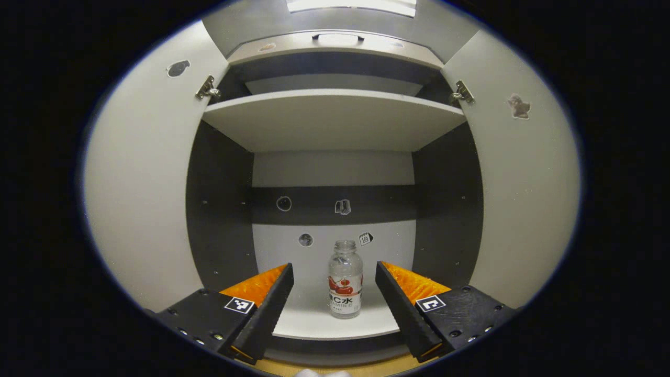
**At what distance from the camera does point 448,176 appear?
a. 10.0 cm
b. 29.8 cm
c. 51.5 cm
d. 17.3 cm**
b

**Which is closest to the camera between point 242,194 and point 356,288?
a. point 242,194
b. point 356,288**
b

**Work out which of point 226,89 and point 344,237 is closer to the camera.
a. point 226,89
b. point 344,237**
a

